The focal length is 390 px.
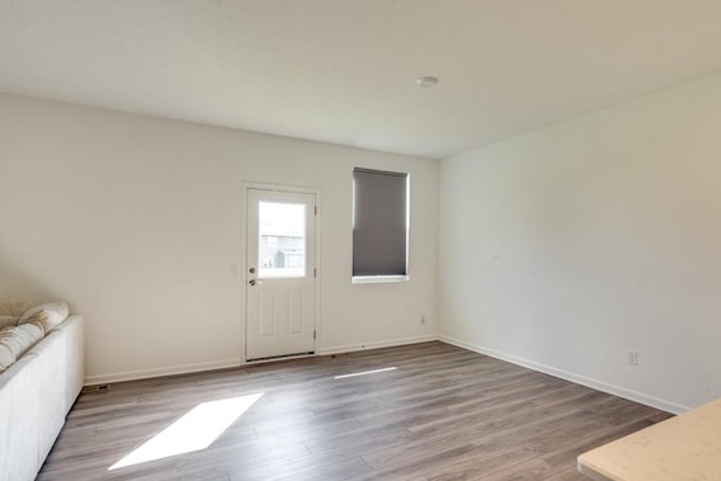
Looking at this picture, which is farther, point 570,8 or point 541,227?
point 541,227

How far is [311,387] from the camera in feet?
12.6

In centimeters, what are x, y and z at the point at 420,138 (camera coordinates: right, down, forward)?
(75, -124, 481)

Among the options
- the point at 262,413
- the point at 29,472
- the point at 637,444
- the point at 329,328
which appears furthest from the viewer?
the point at 329,328

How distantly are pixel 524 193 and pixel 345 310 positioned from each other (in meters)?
2.67

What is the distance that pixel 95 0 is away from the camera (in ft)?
7.58

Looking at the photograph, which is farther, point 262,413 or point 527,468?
point 262,413

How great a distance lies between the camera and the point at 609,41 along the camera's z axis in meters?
2.54

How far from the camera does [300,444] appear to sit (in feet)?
8.85

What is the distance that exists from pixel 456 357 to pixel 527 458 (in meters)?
2.40

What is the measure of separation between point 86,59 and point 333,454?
3305 millimetres

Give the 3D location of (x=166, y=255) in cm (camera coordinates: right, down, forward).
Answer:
(-205, 17, 426)

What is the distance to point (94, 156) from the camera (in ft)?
13.1

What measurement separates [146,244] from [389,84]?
293 cm

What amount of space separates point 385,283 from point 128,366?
10.3ft

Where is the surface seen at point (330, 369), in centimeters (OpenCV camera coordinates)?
(-33, 146, 439)

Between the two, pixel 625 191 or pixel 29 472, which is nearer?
pixel 29 472

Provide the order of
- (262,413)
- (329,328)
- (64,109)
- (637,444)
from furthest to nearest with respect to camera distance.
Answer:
(329,328)
(64,109)
(262,413)
(637,444)

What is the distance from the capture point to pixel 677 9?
7.19ft

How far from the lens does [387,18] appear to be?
2.38 meters

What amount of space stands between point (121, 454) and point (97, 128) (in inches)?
120

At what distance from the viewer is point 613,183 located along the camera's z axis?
3.61 meters

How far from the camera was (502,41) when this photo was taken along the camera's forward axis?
2.59m
